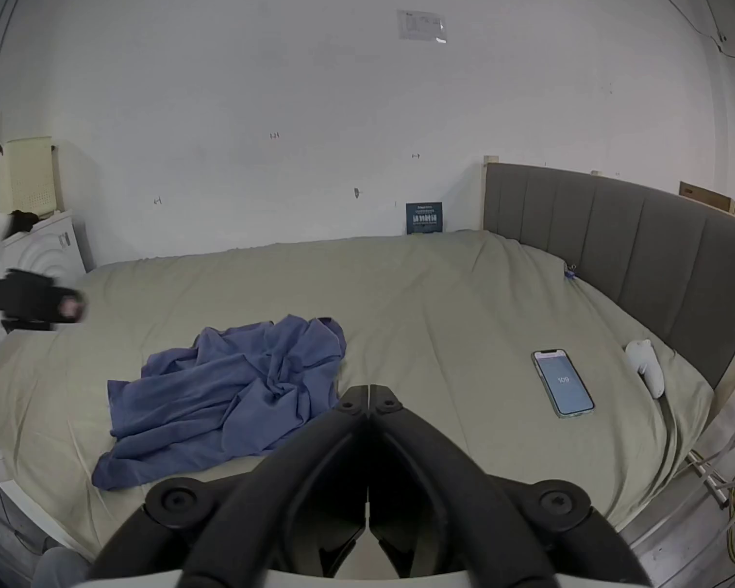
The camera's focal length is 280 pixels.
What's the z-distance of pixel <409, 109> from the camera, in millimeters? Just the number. 1011
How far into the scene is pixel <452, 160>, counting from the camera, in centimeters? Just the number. 113.2
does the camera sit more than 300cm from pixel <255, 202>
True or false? false
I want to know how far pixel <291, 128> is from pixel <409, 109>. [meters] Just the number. 0.524
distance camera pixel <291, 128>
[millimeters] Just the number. 1003
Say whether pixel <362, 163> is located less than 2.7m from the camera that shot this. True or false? true
